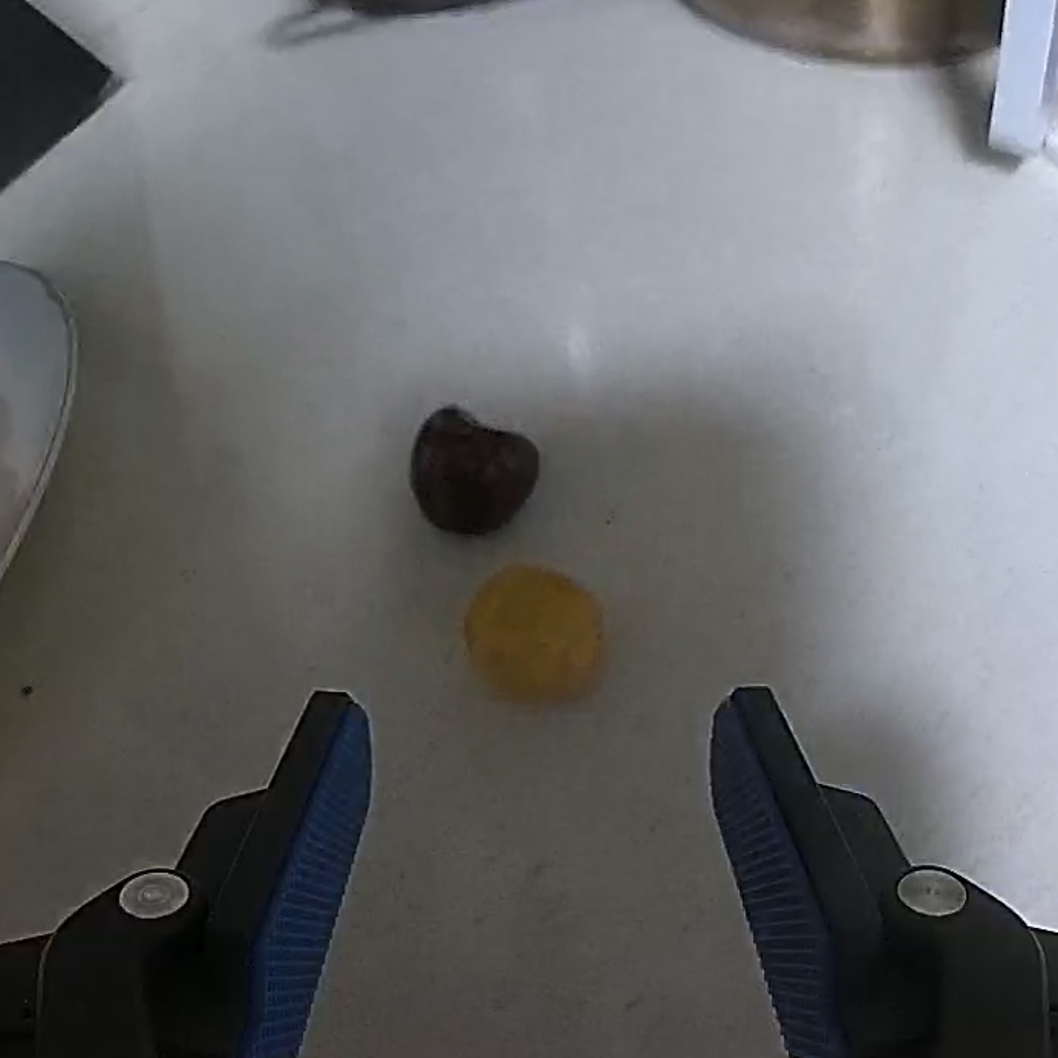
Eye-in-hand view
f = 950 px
object width the yellow fruit seen at (527, 625) (inches) = 1
